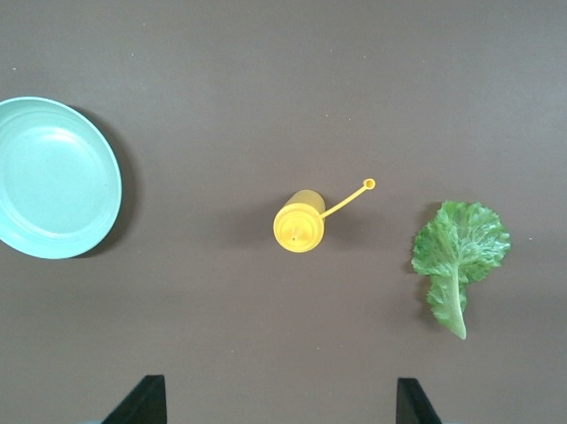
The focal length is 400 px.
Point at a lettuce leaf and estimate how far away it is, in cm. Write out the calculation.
Pixel: (463, 242)
Endpoints: (431, 306), (481, 205)
Size in the image = sqrt((481 - 431)^2 + (306 - 205)^2) = 113 px
True size: about 14.1 cm
Depth = focal length * true size / size in the image = 400 * 14.1 / 113 = 49.9 cm
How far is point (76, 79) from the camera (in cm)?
47.9
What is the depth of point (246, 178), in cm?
49.8
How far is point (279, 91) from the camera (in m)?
0.472
